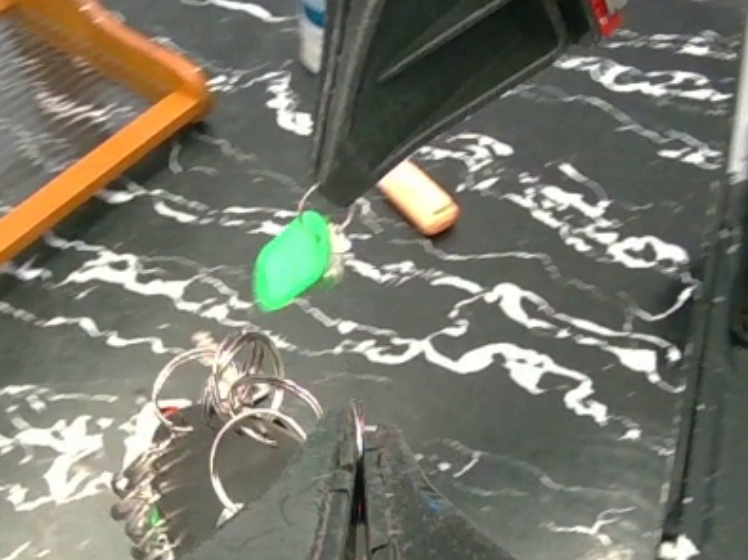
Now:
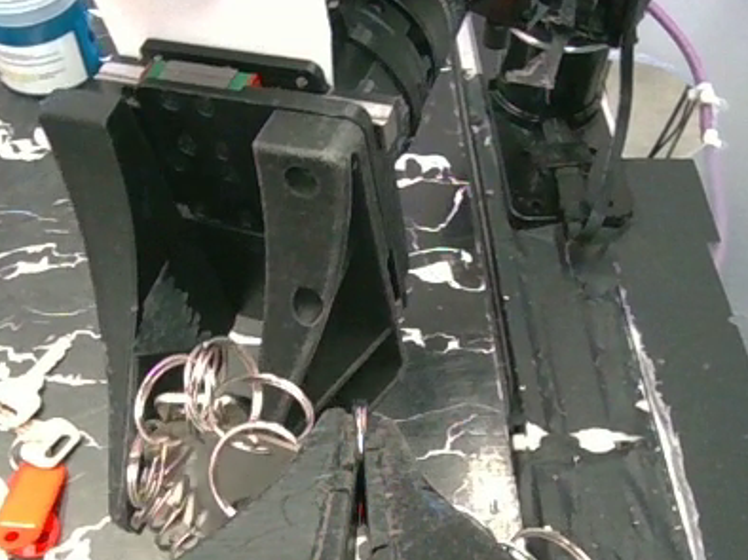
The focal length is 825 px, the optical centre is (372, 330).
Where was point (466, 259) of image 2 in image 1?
[673, 356]
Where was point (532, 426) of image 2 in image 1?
[685, 540]
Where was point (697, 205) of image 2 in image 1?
out of view
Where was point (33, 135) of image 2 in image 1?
[312, 113]
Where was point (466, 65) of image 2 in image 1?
[734, 168]
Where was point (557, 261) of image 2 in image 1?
out of view
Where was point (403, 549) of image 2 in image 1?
on the gripper
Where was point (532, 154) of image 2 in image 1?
out of view
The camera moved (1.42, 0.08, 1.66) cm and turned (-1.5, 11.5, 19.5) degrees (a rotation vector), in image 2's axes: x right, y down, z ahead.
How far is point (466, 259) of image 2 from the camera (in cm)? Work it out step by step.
In image 1: (673, 356)
Lens distortion: small
Corrected for the turn = (673, 356) rotated by (1.5, -11.5, -19.5) degrees = (488, 264)
Parallax in x = 488 - 466 = 22 px
Pixels from centre = 488 - 372 = 116 px
Depth = (focal length * move right - pixels from centre * move ahead) / parallax = (825 * 1.42 - 116 * 1.66) / 22 = (1171.5 - 192.56) / 22 = 978.94 / 22 = 44.5 cm
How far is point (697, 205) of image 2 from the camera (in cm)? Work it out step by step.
In image 1: out of view, so can't triangulate
Depth by eye ~ 46.7 cm
